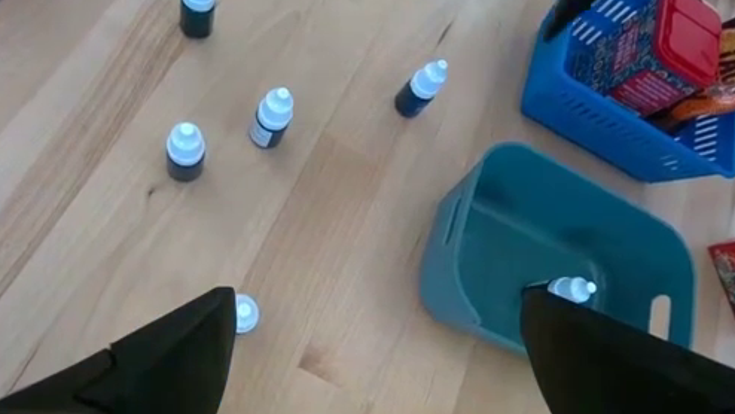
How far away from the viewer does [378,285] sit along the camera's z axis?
0.282 metres

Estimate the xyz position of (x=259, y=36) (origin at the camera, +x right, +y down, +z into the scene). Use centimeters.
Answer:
(-6.8, -10.6, 30.2)

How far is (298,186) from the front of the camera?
28.2cm

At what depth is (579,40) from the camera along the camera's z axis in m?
0.400

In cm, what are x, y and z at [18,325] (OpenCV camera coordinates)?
(-16.1, 5.4, 21.0)

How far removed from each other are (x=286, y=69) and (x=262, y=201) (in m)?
0.089

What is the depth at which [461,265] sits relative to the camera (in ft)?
1.003

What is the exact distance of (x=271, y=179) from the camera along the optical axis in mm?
277

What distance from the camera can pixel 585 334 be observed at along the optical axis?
8.4 centimetres

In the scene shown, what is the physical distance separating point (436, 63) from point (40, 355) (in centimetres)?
25.8

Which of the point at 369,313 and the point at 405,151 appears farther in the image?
the point at 405,151

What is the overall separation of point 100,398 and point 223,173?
220 mm

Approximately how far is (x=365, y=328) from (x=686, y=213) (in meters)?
0.294

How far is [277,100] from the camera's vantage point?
0.807ft

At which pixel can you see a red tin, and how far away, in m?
(686,36), 0.318 m

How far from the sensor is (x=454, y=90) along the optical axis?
1.141 feet

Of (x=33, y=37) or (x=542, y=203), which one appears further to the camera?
(x=542, y=203)

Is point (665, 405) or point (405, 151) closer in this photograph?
point (665, 405)
